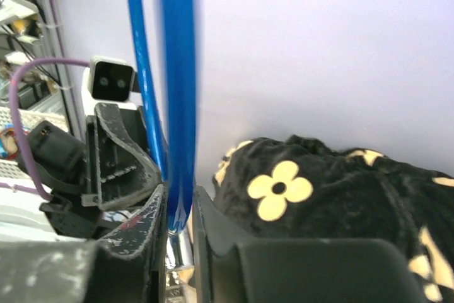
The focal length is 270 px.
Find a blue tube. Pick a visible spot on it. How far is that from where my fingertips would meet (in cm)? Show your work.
Where the fingertips would meet: pixel (183, 191), depth ≈ 14.9 cm
Blue tube: pixel (184, 22), depth ≈ 8.5 cm
Forward = object depth - fingertip depth = 8.5 - 14.9 = -6.4 cm
Right of the fingertips ≈ 0.2 cm
Down from the fingertips ≈ -6.1 cm
Distance = √(forward² + right² + down²) = √((-6.4)² + 0.2² + (-6.1)²) = 8.8 cm
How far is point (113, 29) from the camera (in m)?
0.55
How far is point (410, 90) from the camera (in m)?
0.46
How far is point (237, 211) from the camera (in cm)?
47.3
